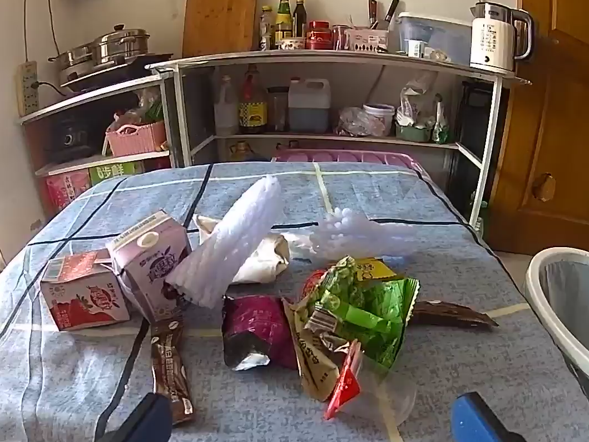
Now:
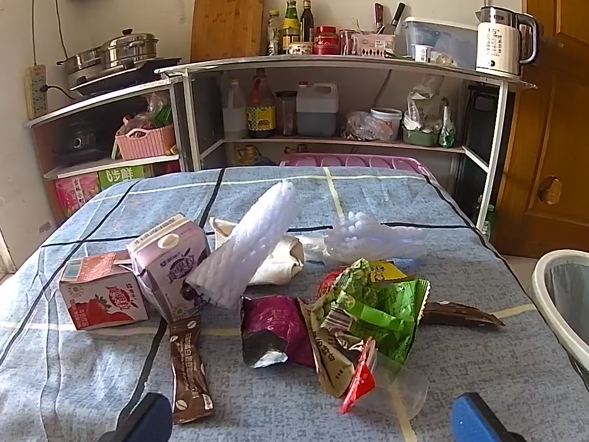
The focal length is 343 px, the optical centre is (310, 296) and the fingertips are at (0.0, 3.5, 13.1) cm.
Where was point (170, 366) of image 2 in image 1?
[150, 368]
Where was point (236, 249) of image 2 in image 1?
[217, 247]
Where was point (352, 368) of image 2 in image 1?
[337, 372]
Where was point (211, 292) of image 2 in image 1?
[191, 292]
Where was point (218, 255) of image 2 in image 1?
[199, 253]
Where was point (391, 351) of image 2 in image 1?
[378, 354]
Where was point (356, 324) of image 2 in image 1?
[342, 325]
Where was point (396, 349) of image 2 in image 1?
[384, 351]
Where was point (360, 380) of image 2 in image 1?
[344, 385]
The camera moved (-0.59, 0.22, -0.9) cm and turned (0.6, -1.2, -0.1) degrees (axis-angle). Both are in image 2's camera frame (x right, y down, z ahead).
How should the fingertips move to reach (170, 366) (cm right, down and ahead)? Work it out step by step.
Match in image 1: (150, 368)
Lens distortion: too large to triangulate
Estimated depth: about 22.3 cm
Right of the camera: about -9.8 cm
Down from the camera: about 4.8 cm
From the fingertips = (right, down, depth) - fingertips = (-9.8, 4.8, 22.3) - (0.0, 3.5, 13.1) = (-9.8, 1.3, 9.2) cm
Is that point where the fingertips would close? no
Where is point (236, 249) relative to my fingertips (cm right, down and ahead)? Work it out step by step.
Match in image 1: (217, 247)
Lens distortion: too large to triangulate
Estimated depth: about 22.5 cm
Right of the camera = (x - centre x) * depth / focal length = (236 - 310) * 22.5 / 343 = -4.9 cm
Down from the camera = (y - centre y) * depth / focal length = (249 - 296) * 22.5 / 343 = -3.1 cm
From the fingertips = (right, down, depth) - fingertips = (-4.9, -3.1, 22.5) - (0.0, 3.5, 13.1) = (-4.9, -6.6, 9.4) cm
Is that point where the fingertips would close? no
